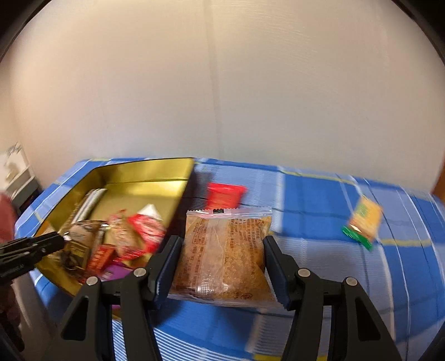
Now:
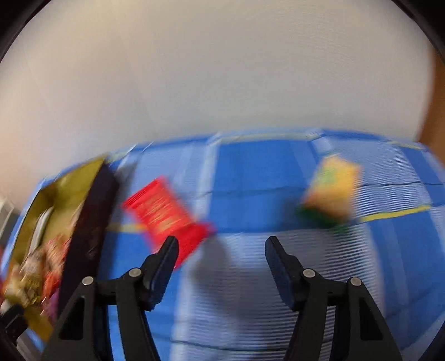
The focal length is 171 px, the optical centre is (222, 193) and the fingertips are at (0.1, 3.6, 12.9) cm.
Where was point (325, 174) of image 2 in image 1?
[360, 209]
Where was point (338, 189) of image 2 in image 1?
[369, 220]
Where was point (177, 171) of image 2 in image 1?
[252, 187]
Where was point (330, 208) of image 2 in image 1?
[363, 232]
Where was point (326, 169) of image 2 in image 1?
[361, 205]
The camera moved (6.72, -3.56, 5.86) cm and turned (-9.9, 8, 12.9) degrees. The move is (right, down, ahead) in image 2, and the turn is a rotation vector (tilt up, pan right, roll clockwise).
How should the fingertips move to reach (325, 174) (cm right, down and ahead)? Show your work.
In image 1: (360, 209)
Lens distortion: too large to triangulate
Depth by eye ≈ 16.1 cm
Right of the camera ≈ 11.3 cm
Down from the camera ≈ -2.1 cm
Offset = (right, down, depth) − fingertips = (11.3, -2.1, 16.1) − (0.1, 3.6, 12.9) = (11.2, -5.7, 3.2) cm
Between the fingers? no
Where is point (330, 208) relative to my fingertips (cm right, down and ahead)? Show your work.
In image 1: (363, 232)
Lens distortion: large, but it mostly cancels out here
With the camera's turn undone = (363, 232) rotated by (9.9, -8, -12.9) degrees = (327, 173)
Shift in y = 173 − 208 = -35 px
Pixels from centre = 173 − 193 = -20 px
Depth = (focal length × move down − pixels from centre × move ahead) ÷ shift = (171 × (-3.56) − (-20) × 5.86) ÷ (-35) = (-608.76 − (-117.2)) ÷ (-35) = -491.56 ÷ (-35) = 14.0 cm
Right of the camera ≈ 10.5 cm
Down from the camera ≈ 1.5 cm
Offset = (right, down, depth) − fingertips = (10.5, 1.5, 14.0) − (0.1, 3.6, 12.9) = (10.4, -2.1, 1.1) cm
Between the fingers? no
